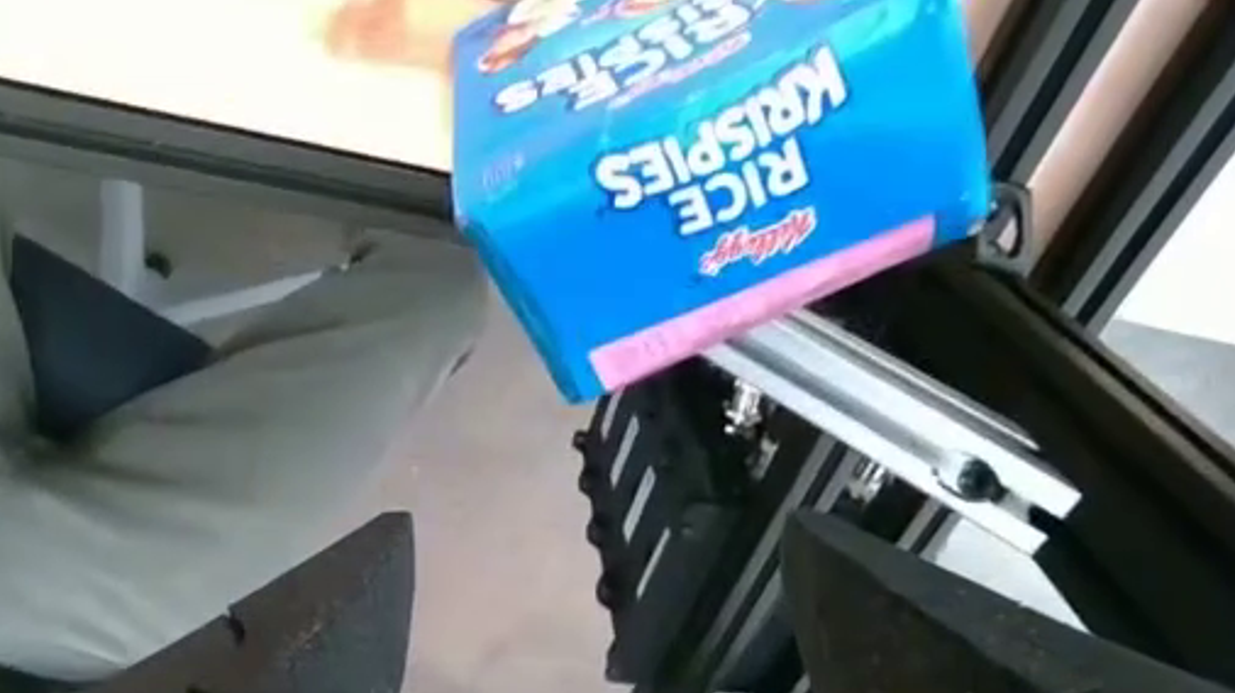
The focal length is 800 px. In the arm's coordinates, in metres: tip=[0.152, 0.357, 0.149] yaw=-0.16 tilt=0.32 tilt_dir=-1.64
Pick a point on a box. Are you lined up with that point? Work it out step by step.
Box: at (716, 147)
Where the gripper would land: (588, 417)
Error right in the picture ≈ 0.015 m
Error up in the picture ≈ 0.045 m
Picture right, in the arm's axes = (cos(yaw), sin(yaw)) = (cos(-0.16), sin(-0.16)) = (0.987, -0.159)
Picture up, in the arm's axes = (-sin(yaw), cos(yaw)) = (0.159, 0.987)
Move = error right × picture right + error up × picture up = 0.015 × (0.987, -0.159) + 0.045 × (0.159, 0.987) = (0.022, 0.042) m
Target = tip + move = (0.152, 0.357) + (0.022, 0.042) = (0.174, 0.399) m
Distance to move = √(0.022² + 0.042²) = 0.047 m
Lined up (within 0.02 m)? 0.047 ≥ 0.02, so no
